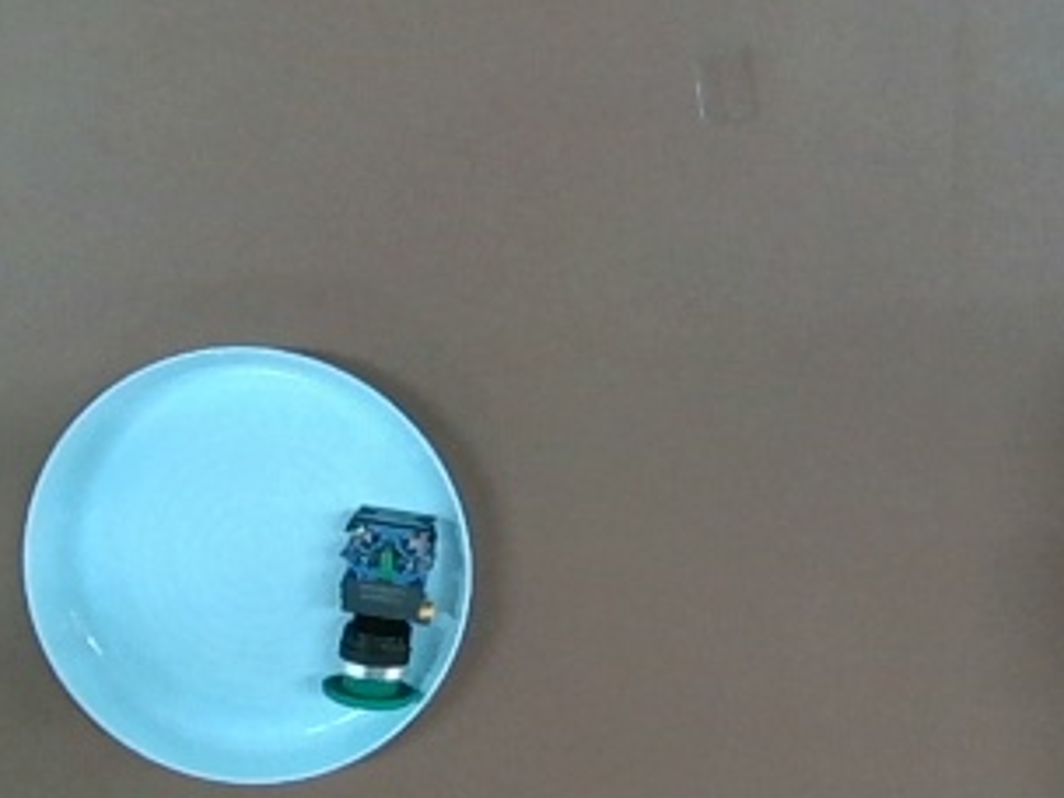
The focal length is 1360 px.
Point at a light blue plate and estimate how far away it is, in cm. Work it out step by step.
Position in the image: (197, 498)
Edge pixels: (89, 407), (403, 722)
Span in pixels = √((403 − 89)² + (722 − 407)²) = 445 px
Real span ≈ 18.3 cm
Depth = focal length × real span / span in pixels = 1360 × 18.3 / 445 = 55.9 cm
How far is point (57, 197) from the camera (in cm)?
55.8
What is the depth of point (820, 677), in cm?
57.8
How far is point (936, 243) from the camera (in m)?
0.556
